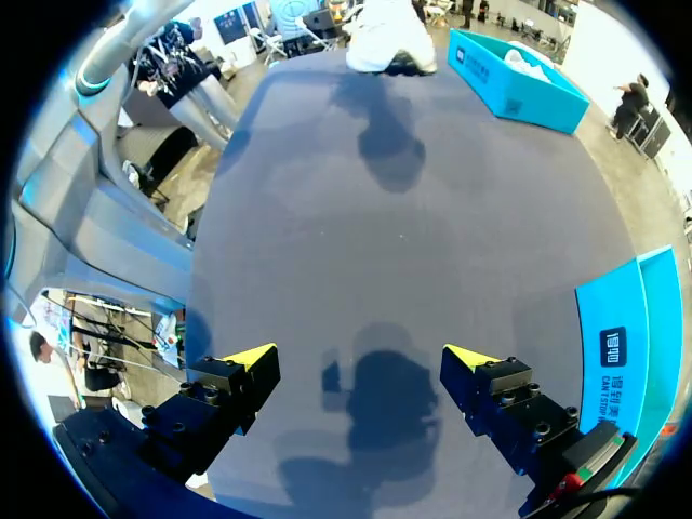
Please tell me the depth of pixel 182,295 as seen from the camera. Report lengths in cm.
approx. 60.4 centimeters

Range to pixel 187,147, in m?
approx. 1.734 meters

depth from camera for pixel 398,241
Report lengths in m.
approx. 0.300 meters

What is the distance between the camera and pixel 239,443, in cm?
approx. 22.4 centimeters

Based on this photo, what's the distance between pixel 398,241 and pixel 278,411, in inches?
approx. 11.1 inches

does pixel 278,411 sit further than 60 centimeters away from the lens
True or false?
false

